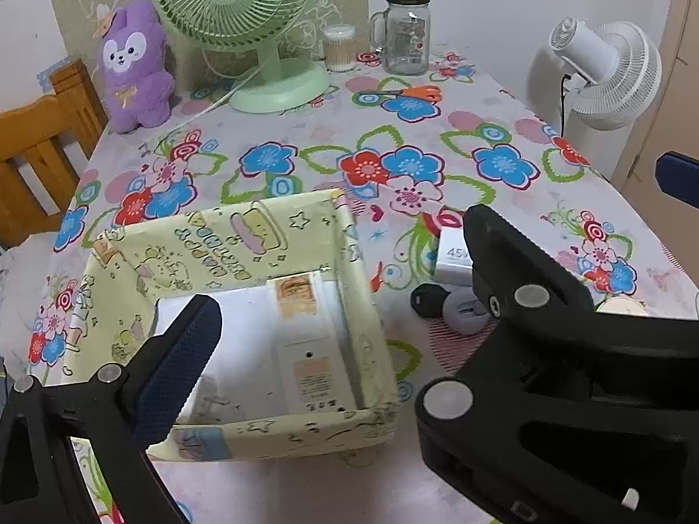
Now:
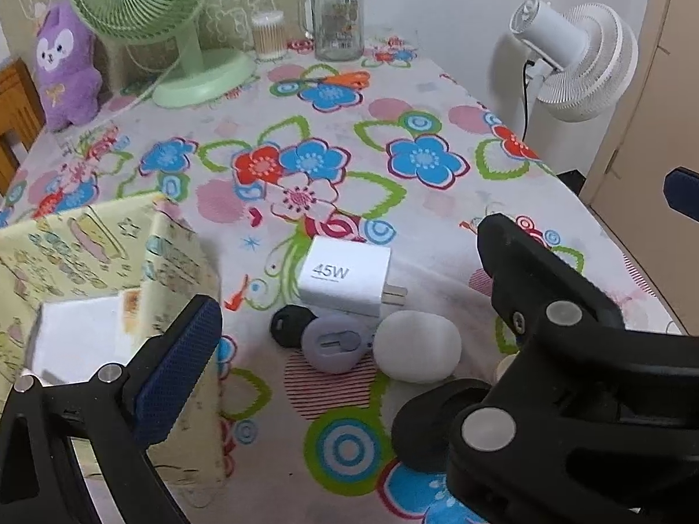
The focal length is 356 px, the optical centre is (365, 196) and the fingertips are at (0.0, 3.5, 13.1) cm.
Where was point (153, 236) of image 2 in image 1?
[347, 224]
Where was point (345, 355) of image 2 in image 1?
[478, 318]
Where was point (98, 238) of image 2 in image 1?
[261, 231]
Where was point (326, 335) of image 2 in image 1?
[462, 304]
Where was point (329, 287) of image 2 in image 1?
[462, 266]
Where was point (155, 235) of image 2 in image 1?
[348, 224]
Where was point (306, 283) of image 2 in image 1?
[444, 264]
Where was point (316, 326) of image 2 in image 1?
[453, 298]
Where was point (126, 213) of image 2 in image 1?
[301, 207]
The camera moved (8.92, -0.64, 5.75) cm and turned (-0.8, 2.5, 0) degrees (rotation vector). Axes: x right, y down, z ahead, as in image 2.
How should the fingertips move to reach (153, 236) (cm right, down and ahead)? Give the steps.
Same point in image 1: (347, 224)
Lens distortion: too large to triangulate
Depth ≈ 16.0 cm
Right of the camera ≈ -11.0 cm
Down from the camera ≈ 2.1 cm
From the fingertips = (right, down, depth) − fingertips = (-11.0, 2.1, 16.0) − (0.0, 3.5, 13.1) = (-11.0, -1.4, 2.9) cm
Is that point where the fingertips would close? no
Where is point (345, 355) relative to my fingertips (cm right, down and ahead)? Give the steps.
Same point in image 1: (478, 318)
Lens distortion: too large to triangulate
Depth ≈ 20.3 cm
Right of the camera ≈ -1.3 cm
Down from the camera ≈ 9.7 cm
From the fingertips = (right, down, depth) − fingertips = (-1.3, 9.7, 20.3) − (0.0, 3.5, 13.1) = (-1.3, 6.2, 7.2) cm
Is that point where the fingertips would close? no
